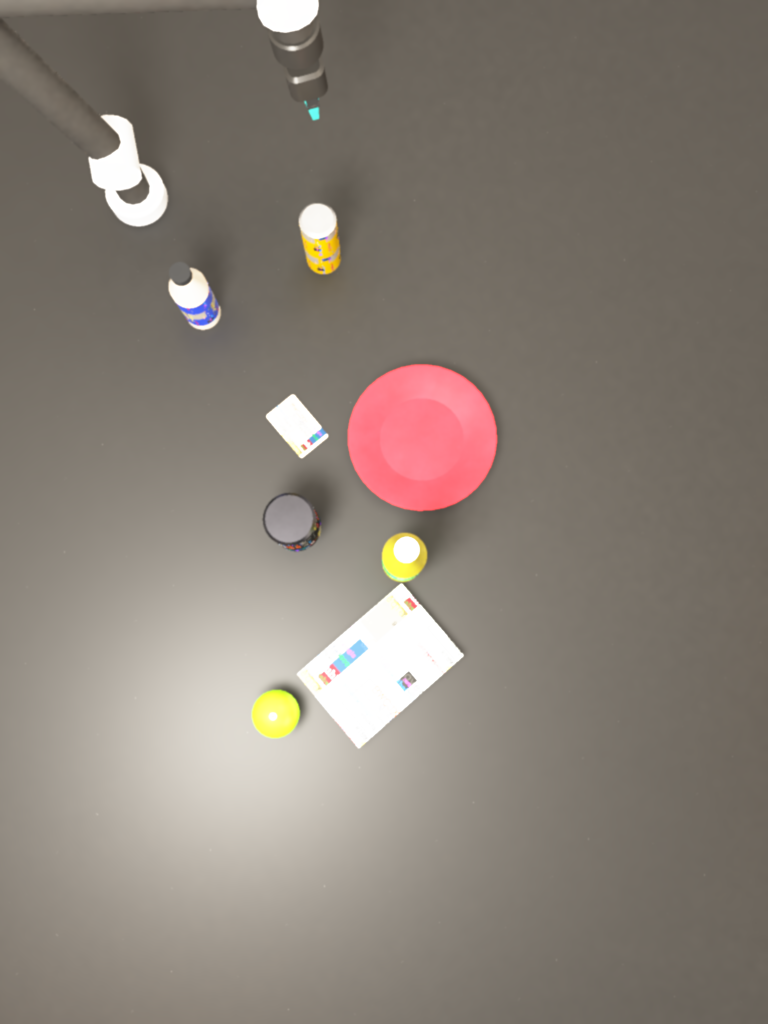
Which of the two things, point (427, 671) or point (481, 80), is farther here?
point (481, 80)

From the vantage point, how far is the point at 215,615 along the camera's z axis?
1.241 meters

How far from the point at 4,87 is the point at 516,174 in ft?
2.756

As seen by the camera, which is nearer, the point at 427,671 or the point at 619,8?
the point at 427,671

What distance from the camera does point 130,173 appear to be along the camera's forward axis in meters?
1.182

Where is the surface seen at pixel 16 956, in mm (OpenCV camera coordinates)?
(-522, 631, 1180)

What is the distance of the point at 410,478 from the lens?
49.74 inches

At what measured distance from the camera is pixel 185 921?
1187 mm

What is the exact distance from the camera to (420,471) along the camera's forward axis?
1265 mm

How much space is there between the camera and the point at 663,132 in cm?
133.9

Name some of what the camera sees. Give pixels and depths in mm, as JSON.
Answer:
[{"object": "card", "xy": [297, 426], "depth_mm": 1276}, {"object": "can", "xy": [292, 522], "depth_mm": 1148}]

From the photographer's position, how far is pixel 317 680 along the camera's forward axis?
1216 millimetres

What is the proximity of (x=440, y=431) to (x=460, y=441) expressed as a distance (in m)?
0.034

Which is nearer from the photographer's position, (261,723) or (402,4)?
(261,723)

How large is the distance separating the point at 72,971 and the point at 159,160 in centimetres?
122.7

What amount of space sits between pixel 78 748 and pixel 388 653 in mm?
474

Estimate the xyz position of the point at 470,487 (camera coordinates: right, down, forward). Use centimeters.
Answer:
(13.0, -3.7, 124.7)

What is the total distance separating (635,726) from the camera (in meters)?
1.222
